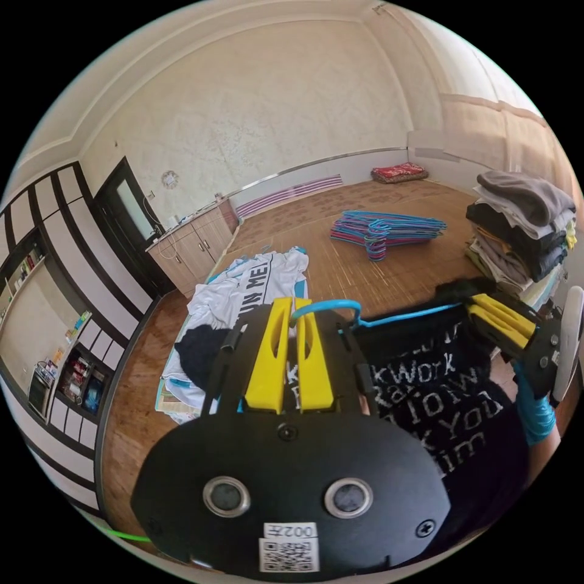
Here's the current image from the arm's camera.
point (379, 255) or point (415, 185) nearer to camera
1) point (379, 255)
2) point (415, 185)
1
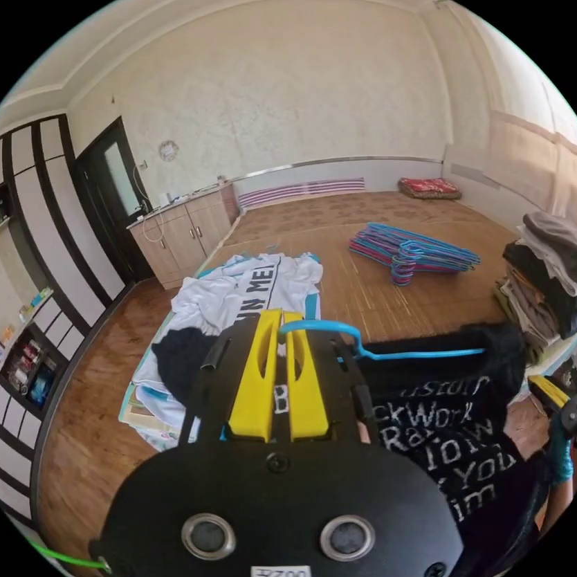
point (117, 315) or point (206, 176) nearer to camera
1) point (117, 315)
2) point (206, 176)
2
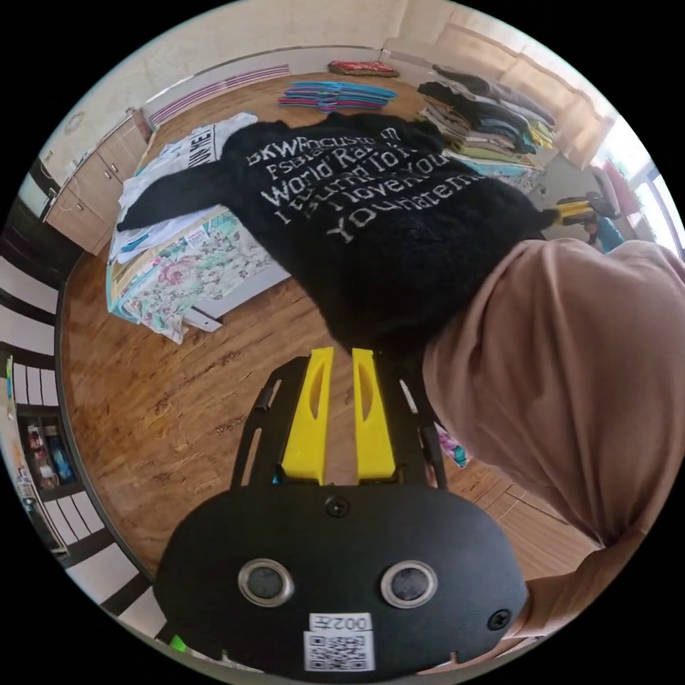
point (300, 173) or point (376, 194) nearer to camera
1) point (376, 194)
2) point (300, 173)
1
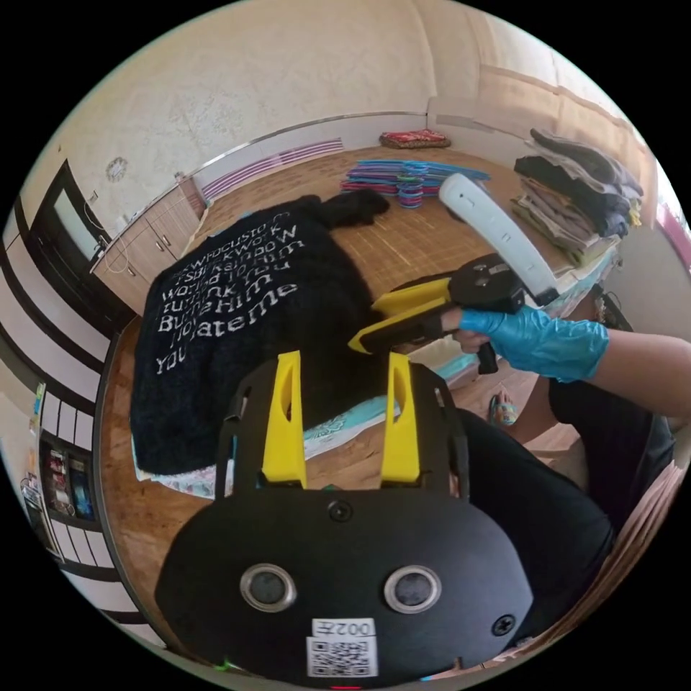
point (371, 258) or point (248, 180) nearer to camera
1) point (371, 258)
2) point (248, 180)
1
